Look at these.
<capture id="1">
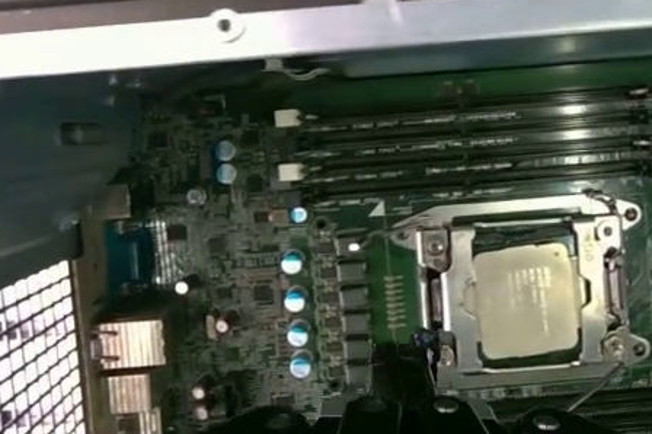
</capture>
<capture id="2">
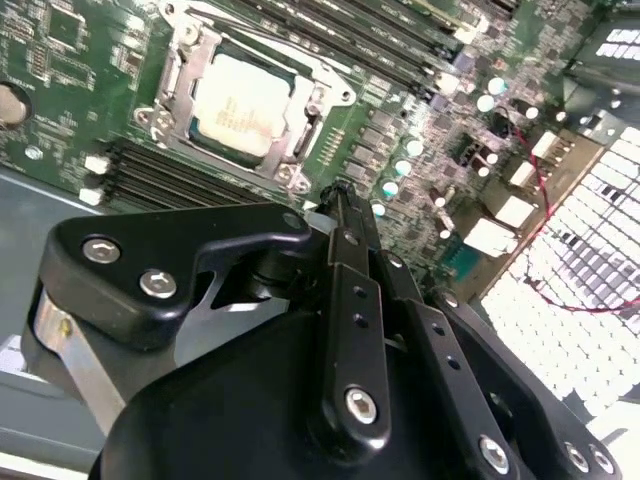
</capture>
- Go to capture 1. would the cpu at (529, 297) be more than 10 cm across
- no
